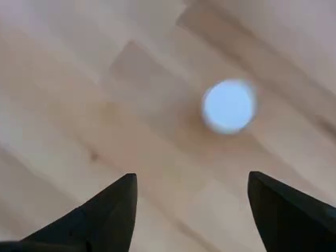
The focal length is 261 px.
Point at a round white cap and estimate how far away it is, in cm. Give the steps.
Position in the image: (230, 105)
Edge pixels: (201, 106), (256, 106)
Span in pixels = 256 − 201 = 55 px
Actual span ≈ 2.9 cm
Distance = focal length × actual span ÷ span in pixels = 261 × 2.9 ÷ 55 = 13.8 cm
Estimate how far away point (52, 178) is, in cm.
22.5
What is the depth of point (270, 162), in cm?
19.8
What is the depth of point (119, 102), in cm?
20.4
